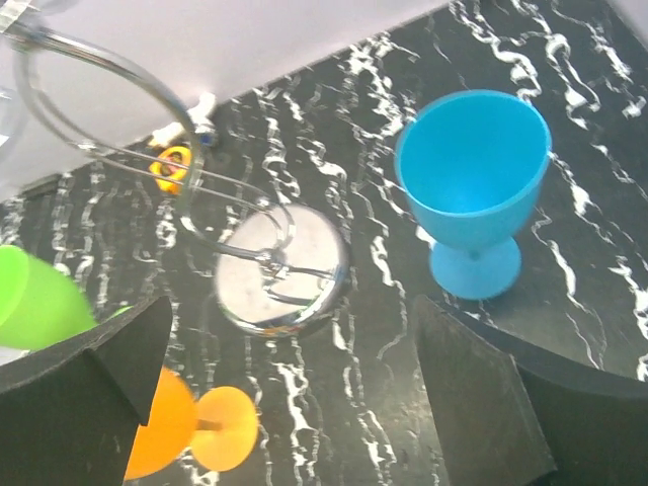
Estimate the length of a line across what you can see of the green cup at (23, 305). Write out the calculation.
Real size ≈ 7.9 cm
Endpoints: (17, 348), (31, 256)
Size in pixels = √((31 − 17)² + (348 − 256)²) = 93 px
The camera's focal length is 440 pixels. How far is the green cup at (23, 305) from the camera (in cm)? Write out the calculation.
Depth = focal length × real size / size in pixels = 440 × 7.9 / 93 = 37.4 cm
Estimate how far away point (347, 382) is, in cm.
38.7
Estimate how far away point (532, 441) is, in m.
0.076
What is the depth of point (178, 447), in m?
0.304
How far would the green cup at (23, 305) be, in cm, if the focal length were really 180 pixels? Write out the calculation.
Depth = focal length × real size / size in pixels = 180 × 7.9 / 93 = 15.3 cm
